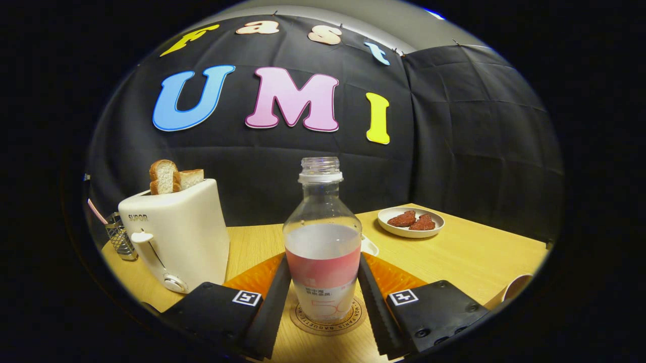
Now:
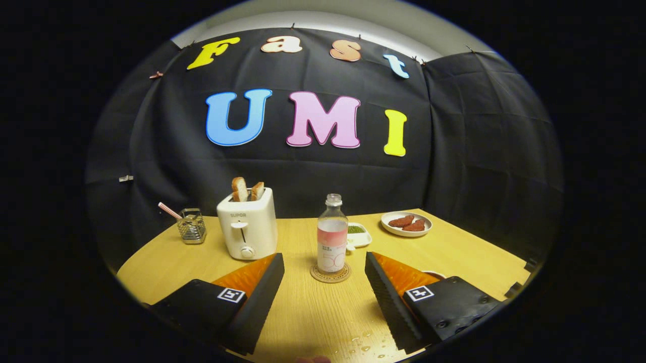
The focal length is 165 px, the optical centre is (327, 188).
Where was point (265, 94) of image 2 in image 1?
[226, 69]
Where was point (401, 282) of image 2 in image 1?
on the gripper
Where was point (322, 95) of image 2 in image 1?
[294, 71]
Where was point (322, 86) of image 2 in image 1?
[295, 64]
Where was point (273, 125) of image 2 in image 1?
[231, 105]
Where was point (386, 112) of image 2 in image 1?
[368, 95]
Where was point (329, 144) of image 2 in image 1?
[301, 127]
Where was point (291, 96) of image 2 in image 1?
[258, 71]
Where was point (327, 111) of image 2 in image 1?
[299, 88]
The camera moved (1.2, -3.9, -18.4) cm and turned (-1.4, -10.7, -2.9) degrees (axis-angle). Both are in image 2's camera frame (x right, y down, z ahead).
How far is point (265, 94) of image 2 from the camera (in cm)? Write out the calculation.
Match in image 1: (226, 69)
Lens distortion: too large to triangulate
Estimated depth ~ 58.7 cm
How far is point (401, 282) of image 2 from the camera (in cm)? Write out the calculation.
Match in image 1: it moves with the camera, so can't triangulate
Estimated depth ~ 8.5 cm
